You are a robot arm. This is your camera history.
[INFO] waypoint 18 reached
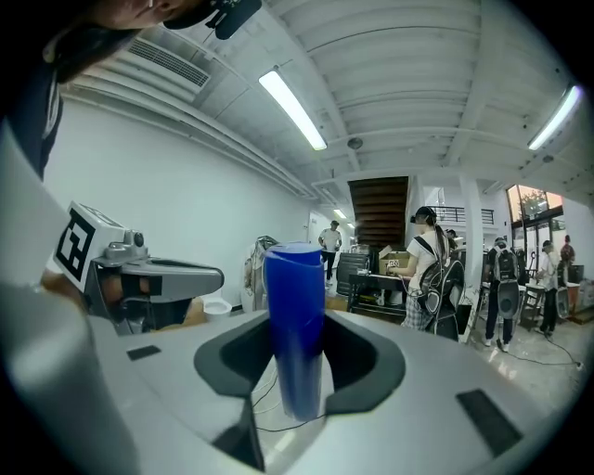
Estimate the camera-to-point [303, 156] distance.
About 2.38 m
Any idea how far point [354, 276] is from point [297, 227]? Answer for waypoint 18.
About 2.11 m
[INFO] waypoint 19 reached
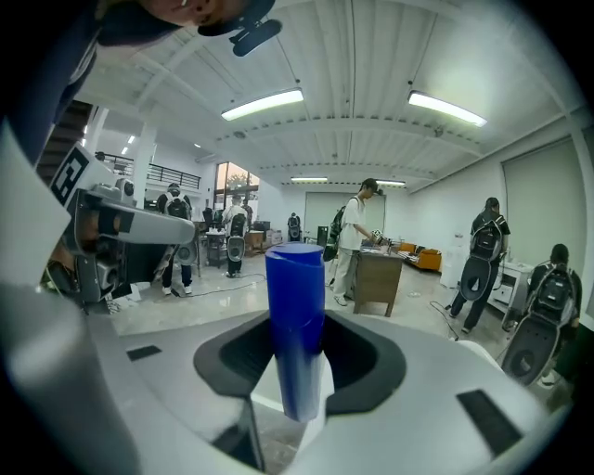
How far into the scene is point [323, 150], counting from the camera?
About 3.12 m
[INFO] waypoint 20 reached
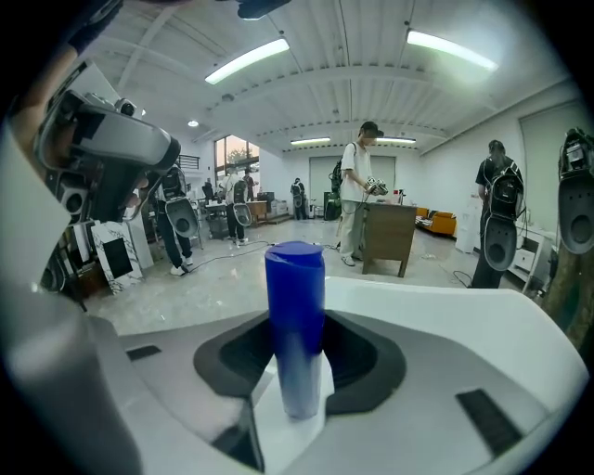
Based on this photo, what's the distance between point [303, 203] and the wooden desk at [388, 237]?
About 4.09 m
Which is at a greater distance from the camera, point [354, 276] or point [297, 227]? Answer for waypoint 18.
Point [297, 227]
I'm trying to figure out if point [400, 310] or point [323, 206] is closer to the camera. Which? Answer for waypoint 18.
Point [400, 310]
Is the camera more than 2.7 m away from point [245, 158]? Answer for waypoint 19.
Yes
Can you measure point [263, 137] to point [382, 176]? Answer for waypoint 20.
About 4.41 m
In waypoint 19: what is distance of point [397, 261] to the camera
About 1.35 m
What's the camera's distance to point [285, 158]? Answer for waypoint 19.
About 3.62 m
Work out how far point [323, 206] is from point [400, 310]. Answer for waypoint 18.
About 3.63 m
